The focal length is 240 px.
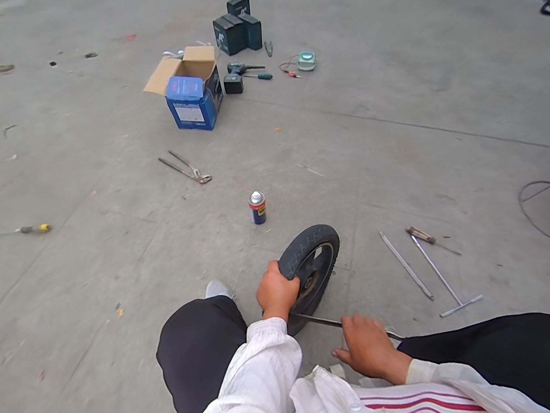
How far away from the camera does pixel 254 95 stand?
4.800 feet

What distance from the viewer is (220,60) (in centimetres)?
177.1

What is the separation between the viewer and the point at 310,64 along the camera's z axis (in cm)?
156.6

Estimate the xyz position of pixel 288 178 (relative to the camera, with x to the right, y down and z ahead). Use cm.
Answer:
(6.5, -13.2, 111.6)

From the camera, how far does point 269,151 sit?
124.8 cm

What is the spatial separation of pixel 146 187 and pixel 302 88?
1099 millimetres

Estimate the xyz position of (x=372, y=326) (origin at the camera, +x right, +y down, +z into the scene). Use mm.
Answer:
(197, 243, 478)

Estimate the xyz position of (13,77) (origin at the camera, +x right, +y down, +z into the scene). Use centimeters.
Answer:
(-182.3, -89.9, 164.7)

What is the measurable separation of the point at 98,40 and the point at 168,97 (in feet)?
4.70

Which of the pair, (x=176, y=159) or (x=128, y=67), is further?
(x=128, y=67)

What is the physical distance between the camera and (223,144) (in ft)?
4.21

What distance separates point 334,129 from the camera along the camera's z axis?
1.37 meters

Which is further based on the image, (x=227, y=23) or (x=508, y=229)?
(x=227, y=23)

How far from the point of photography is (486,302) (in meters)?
0.84

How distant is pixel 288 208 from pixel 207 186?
0.40 meters

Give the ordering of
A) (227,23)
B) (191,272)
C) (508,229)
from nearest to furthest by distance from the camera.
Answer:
(191,272), (508,229), (227,23)

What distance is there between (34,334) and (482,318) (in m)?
1.50

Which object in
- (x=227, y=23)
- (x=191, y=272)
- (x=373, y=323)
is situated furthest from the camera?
(x=227, y=23)

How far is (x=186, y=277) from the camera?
2.952ft

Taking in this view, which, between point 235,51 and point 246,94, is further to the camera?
point 235,51

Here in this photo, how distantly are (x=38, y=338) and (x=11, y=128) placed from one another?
1276 mm

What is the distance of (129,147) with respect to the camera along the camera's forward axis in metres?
1.28

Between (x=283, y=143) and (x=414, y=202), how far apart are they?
703 millimetres
